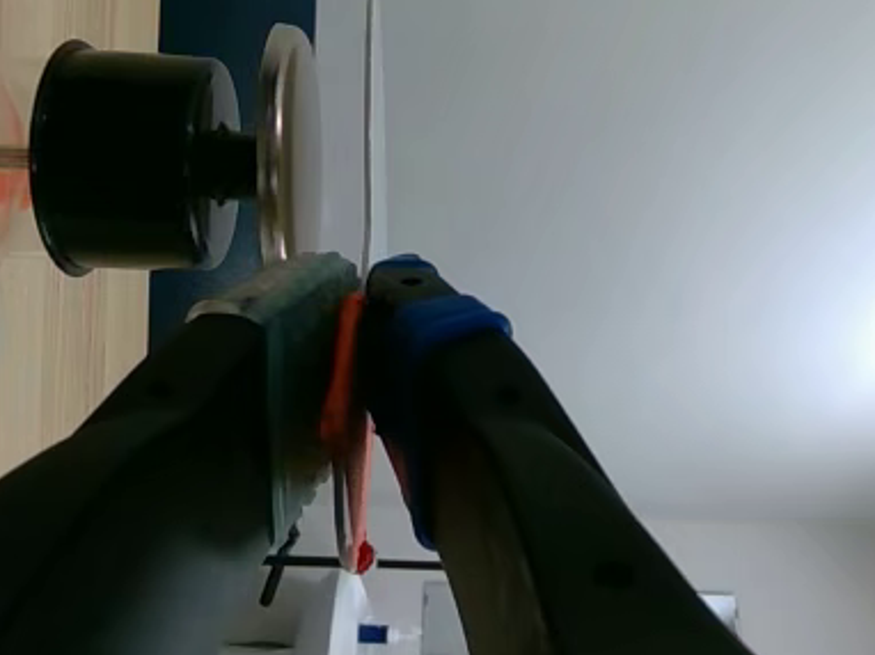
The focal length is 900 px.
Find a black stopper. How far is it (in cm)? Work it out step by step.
Location: (143, 166)
Edges: (143, 53), (143, 266)
Size in pixels = 266 - 53 = 213 px
Physical size: about 3.4 cm
Distance from the camera = focal length * physical size / size in pixels = 900 * 3.4 / 213 = 14.4 cm
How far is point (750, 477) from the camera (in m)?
2.30
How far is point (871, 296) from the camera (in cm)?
162.1
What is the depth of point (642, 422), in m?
2.07
